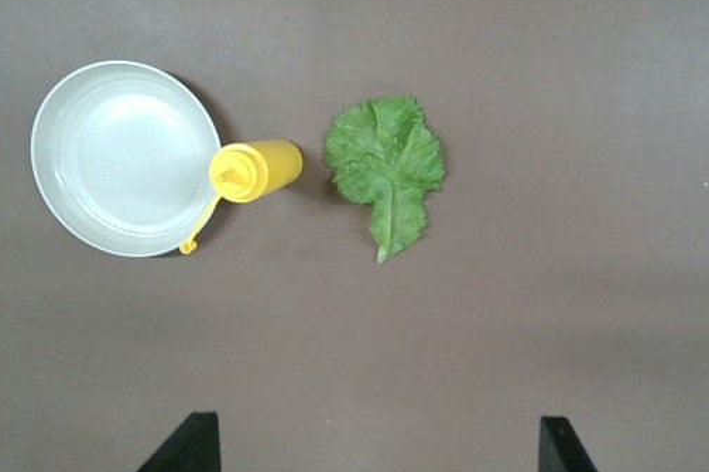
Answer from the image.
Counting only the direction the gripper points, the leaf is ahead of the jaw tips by 40.2 centimeters.
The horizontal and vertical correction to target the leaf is 2.3 centimeters left and 8.8 centimeters up.
